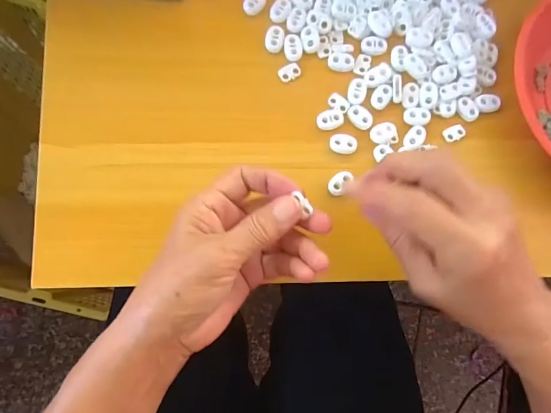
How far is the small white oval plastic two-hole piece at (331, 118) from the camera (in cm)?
30.7
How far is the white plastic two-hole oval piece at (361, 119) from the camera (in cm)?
30.9
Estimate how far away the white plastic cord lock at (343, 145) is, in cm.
30.6
